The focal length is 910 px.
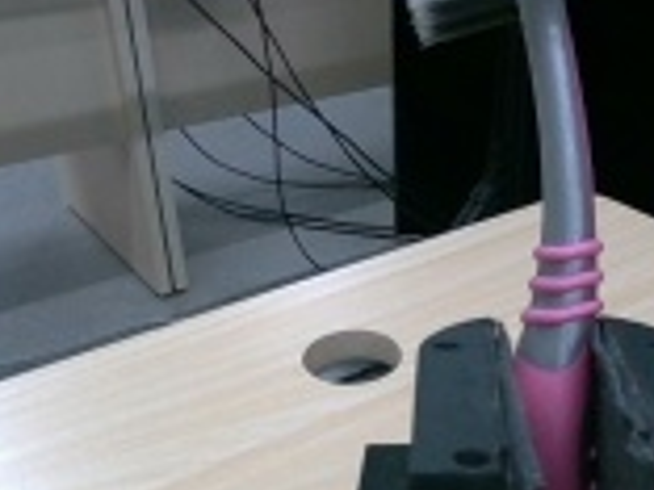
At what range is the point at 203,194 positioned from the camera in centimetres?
223.3

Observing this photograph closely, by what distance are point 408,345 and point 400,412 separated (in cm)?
5.8

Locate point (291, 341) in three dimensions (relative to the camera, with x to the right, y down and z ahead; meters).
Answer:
(-0.017, 0.050, 0.478)

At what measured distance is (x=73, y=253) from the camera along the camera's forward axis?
2.114 meters

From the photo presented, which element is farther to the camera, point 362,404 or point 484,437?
point 362,404

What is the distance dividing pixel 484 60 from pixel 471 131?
0.138 metres

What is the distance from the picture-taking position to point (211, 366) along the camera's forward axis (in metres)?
0.464

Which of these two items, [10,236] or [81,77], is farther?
[10,236]

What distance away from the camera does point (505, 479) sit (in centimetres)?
7.5

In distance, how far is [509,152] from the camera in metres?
1.516

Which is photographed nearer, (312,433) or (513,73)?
(312,433)

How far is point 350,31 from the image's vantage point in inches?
77.30

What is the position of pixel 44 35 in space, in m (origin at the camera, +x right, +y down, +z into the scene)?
(-0.457, -0.342, 1.636)

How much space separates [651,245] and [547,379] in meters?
0.500

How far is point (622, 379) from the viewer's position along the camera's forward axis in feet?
0.294

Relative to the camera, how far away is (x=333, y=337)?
48.4 cm

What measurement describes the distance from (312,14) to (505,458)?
1889mm
